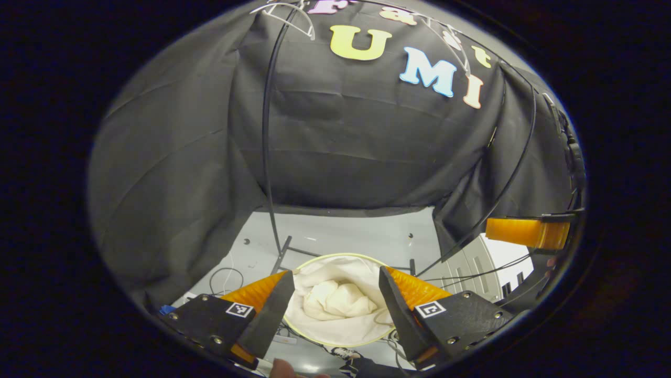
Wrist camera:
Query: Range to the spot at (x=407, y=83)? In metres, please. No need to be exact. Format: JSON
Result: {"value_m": 0.66}
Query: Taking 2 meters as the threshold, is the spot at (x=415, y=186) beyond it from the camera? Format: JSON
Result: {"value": false}
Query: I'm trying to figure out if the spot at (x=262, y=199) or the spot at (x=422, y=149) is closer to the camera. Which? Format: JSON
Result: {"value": "spot at (x=422, y=149)"}
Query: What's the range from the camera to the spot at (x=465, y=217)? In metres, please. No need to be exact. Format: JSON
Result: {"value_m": 1.04}
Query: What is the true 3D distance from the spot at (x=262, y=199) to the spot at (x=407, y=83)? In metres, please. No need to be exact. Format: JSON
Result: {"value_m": 1.32}
